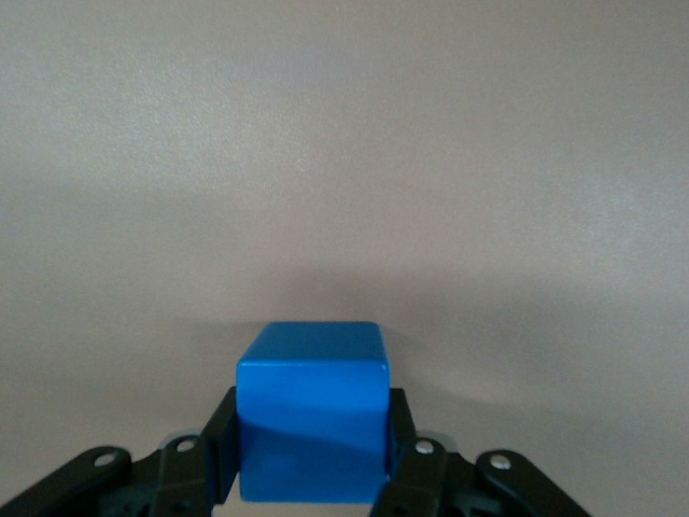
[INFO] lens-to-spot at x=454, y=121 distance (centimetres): 16.3
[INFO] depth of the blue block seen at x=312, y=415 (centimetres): 13.1
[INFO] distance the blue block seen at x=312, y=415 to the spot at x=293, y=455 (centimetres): 1.4
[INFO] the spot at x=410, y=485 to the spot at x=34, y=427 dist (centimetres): 17.2
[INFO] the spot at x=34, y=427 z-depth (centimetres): 17.8
